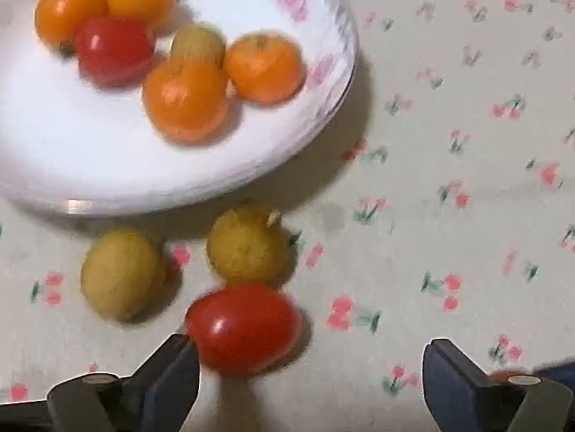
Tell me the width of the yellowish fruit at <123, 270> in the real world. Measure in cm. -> 2.9 centimetres
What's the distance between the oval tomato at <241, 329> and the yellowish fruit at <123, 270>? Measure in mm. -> 43 millimetres
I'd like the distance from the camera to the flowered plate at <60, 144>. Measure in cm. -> 23.5 centimetres
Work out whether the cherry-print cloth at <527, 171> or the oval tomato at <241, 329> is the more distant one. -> The cherry-print cloth
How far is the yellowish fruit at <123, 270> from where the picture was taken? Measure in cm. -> 18.8 centimetres
